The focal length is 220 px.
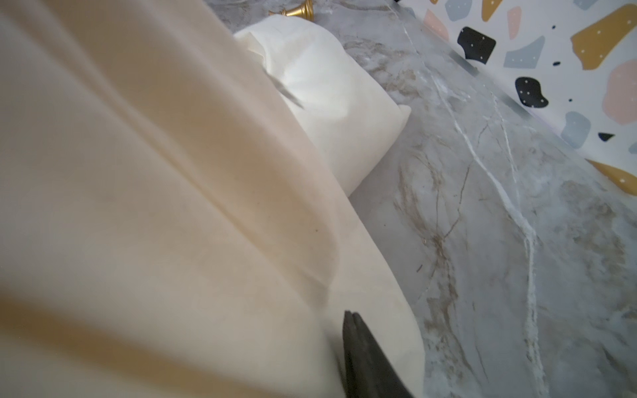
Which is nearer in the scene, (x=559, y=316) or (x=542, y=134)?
(x=559, y=316)

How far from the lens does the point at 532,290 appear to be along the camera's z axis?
0.213m

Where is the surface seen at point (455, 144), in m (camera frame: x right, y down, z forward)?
(0.171, -0.061, 0.269)

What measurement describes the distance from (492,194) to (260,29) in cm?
28.7

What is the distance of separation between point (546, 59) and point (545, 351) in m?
0.308

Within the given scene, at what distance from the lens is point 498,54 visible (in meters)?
0.311

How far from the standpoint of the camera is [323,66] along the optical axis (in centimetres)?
19.6

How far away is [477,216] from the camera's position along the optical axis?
0.238 meters

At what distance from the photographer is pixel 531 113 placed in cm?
30.1

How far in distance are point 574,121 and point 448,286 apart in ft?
0.886

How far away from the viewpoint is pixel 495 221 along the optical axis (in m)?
0.236

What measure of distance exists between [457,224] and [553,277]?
0.096 m

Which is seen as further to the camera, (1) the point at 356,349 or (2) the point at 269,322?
(2) the point at 269,322

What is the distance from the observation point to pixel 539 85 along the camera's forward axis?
29.2 centimetres

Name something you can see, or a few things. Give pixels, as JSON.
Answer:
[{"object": "cream bag", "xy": [138, 171]}]

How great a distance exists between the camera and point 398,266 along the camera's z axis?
220 millimetres

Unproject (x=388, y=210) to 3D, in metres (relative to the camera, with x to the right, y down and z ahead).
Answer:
(0.080, 0.013, 0.240)
